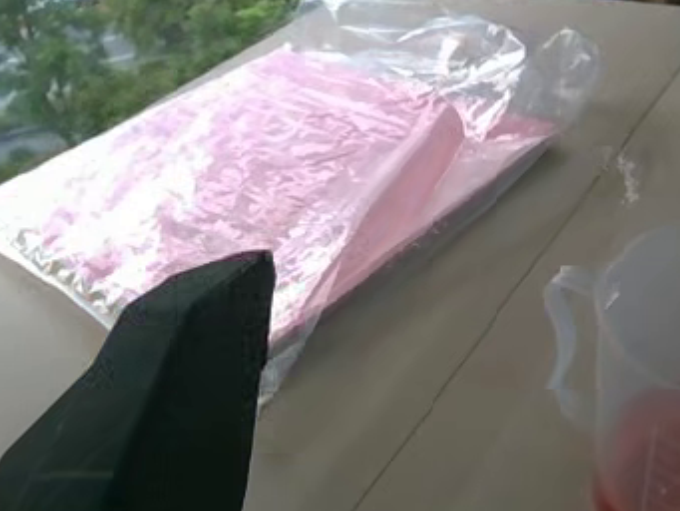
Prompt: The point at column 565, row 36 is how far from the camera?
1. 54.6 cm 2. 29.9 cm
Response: 1.

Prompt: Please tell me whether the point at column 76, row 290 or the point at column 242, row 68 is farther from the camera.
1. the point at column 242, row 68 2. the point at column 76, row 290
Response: 1.

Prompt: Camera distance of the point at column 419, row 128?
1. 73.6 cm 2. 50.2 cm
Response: 2.

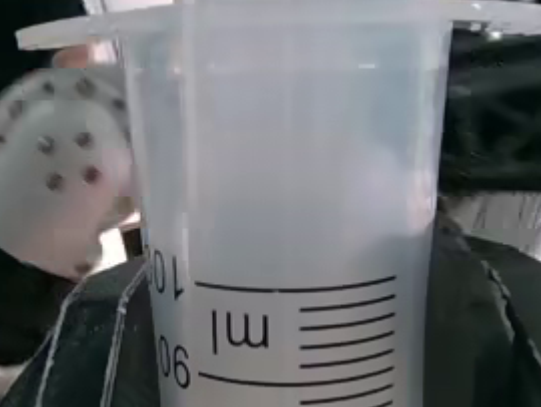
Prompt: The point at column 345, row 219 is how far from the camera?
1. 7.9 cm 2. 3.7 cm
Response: 1.

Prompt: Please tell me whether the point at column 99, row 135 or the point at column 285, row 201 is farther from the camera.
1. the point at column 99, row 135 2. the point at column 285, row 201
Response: 1.

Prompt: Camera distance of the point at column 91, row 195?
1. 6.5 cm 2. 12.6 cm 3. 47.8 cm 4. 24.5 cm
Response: 4.

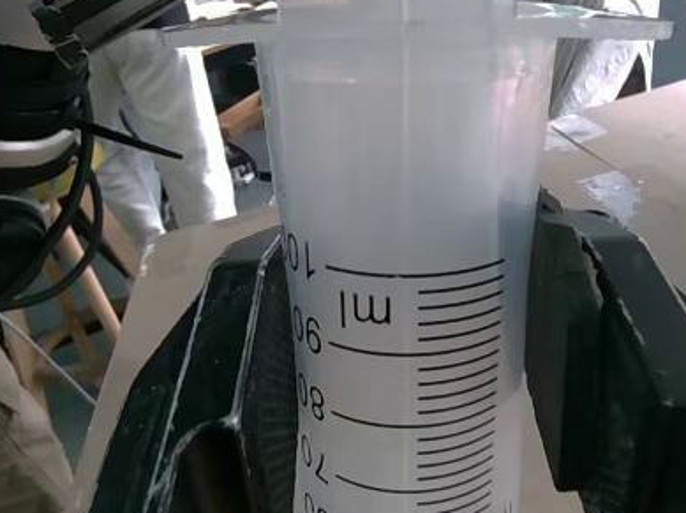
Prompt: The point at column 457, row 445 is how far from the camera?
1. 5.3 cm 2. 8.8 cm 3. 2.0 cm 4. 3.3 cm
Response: 2.

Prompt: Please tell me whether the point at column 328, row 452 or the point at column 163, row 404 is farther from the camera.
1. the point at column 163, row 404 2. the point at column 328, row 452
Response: 2.

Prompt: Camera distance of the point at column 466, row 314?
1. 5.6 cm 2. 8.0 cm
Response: 2.

